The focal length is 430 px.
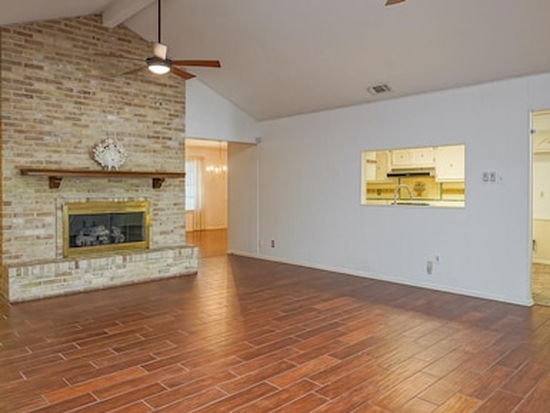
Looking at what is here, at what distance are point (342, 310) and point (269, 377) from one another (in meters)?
1.81

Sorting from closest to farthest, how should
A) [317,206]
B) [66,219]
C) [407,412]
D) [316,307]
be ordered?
1. [407,412]
2. [316,307]
3. [66,219]
4. [317,206]

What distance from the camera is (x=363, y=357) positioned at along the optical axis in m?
3.42

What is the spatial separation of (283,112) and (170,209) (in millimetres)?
2562

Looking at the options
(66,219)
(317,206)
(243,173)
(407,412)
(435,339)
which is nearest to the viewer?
(407,412)

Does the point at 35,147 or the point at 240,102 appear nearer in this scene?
the point at 35,147

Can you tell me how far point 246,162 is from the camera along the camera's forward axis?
850 centimetres

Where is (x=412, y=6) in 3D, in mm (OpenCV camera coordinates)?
(1340, -1957, 4119)

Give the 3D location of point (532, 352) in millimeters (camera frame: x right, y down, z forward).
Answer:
(2108, 1189, 3564)

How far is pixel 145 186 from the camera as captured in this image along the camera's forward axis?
6428mm

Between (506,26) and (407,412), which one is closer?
(407,412)

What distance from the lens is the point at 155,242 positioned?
6546mm

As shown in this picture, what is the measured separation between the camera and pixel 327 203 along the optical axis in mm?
7016

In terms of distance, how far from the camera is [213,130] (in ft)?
24.6

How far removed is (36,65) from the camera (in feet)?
17.7

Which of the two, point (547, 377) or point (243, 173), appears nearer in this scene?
point (547, 377)

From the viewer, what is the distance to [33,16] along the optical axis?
5058 millimetres

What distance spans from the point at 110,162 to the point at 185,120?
155cm

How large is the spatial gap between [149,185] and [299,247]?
2.74 meters

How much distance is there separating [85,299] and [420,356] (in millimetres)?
3880

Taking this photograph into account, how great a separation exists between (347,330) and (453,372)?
3.52ft

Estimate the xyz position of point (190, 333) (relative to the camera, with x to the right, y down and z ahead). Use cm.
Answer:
(-77, 115, 396)

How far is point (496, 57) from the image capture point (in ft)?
15.2
